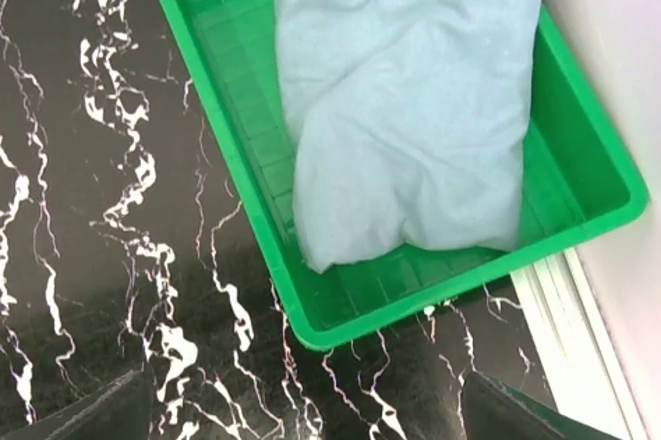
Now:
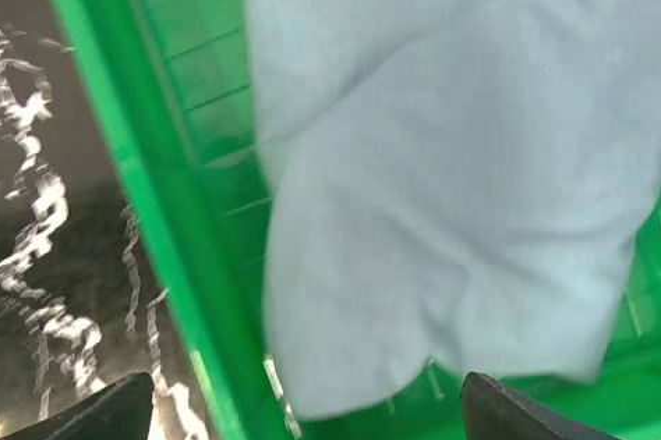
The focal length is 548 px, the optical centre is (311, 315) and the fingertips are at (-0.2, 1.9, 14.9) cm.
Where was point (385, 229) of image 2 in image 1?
[368, 146]
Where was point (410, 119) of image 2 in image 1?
[378, 87]
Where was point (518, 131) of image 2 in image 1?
[440, 88]
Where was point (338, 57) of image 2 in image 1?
[333, 67]
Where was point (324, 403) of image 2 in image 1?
[336, 253]
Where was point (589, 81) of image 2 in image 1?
[475, 58]
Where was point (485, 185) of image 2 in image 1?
[426, 118]
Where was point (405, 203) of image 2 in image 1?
[380, 131]
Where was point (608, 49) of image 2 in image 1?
[482, 39]
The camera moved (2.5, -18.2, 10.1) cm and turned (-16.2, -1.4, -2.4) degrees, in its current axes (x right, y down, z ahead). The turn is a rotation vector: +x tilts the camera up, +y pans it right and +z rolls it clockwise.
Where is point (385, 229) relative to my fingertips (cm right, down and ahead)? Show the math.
Same point in image 1: (368, 146)
Lens distortion: small
With the camera's turn undone = (368, 146) rotated by (16.2, 1.4, 2.4) degrees = (402, -43)
Shift in y = -43 − 229 = -272 px
Pixels from centre = -43 − 315 = -358 px
Depth = (focal length × move down − pixels from centre × move ahead) / shift = (548 × (-18.2) − (-358) × 10.1) / (-272) = (-9973.6 − (-3615.8)) / (-272) = -6357.8 / (-272) = 23.4 cm
Right of the camera = (x − centre x) × depth / focal length = (385 − 311) × 23.4 / 548 = 3.2 cm
Down from the camera = (y − centre y) × depth / focal length = (229 − 315) × 23.4 / 548 = -3.7 cm
Offset = (right, down, depth) − fingertips = (3.2, -3.7, 23.4) − (-0.2, 1.9, 14.9) = (3.4, -5.6, 8.5) cm
Between the fingers? no
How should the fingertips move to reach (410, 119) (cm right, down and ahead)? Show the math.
Same point in image 1: (378, 87)
Lens distortion: small
With the camera's turn undone = (378, 87) rotated by (16.2, 1.4, 2.4) degrees = (420, -123)
Shift in y = -123 − 119 = -242 px
Pixels from centre = -123 − 315 = -438 px
Depth = (focal length × move down − pixels from centre × move ahead) / shift = (548 × (-18.2) − (-438) × 10.1) / (-242) = (-9973.6 − (-4423.8)) / (-242) = -5549.8 / (-242) = 22.9 cm
Right of the camera = (x − centre x) × depth / focal length = (410 − 311) × 22.9 / 548 = 4.1 cm
Down from the camera = (y − centre y) × depth / focal length = (119 − 315) × 22.9 / 548 = -8.2 cm
Offset = (right, down, depth) − fingertips = (4.1, -8.2, 22.9) − (-0.2, 1.9, 14.9) = (4.3, -10.1, 8.0) cm
Between the fingers? no
